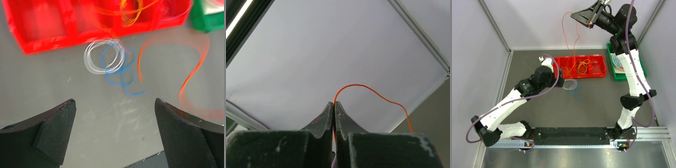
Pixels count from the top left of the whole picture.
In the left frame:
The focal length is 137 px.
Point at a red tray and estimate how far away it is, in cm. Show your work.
Location: (45, 28)
Edge pixels: (8, 27), (169, 27)
Size in the image = 169 - 8 = 161 px
True size ≈ 43.2 cm
Distance from the camera = focal length × true size / size in the image = 137 × 43.2 / 161 = 36.8 cm
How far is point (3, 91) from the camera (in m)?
0.331
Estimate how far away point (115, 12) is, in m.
0.343
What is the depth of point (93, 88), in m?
0.390
